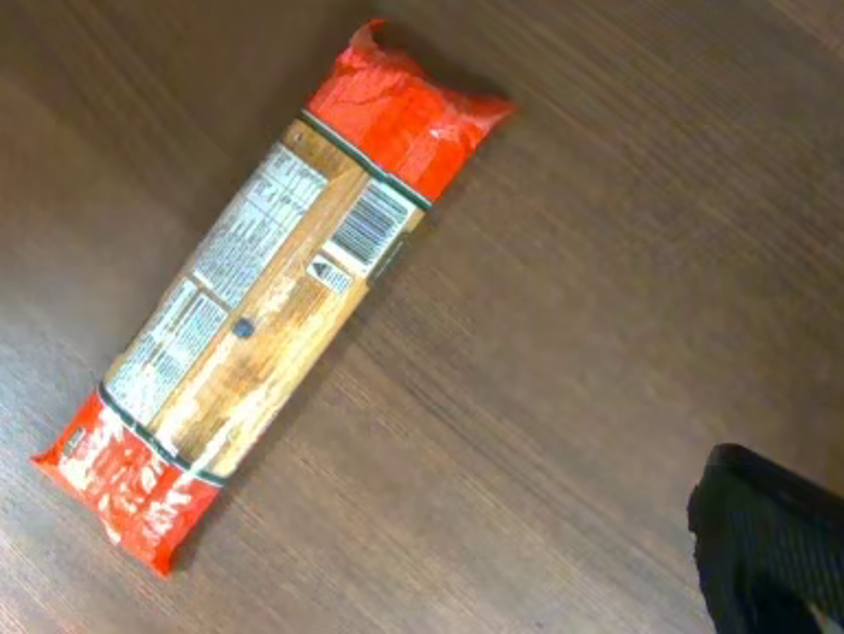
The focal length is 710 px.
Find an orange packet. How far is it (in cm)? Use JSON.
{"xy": [270, 292], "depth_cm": 35.8}
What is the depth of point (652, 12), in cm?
36.4
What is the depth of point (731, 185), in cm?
35.6
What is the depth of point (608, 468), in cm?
36.2
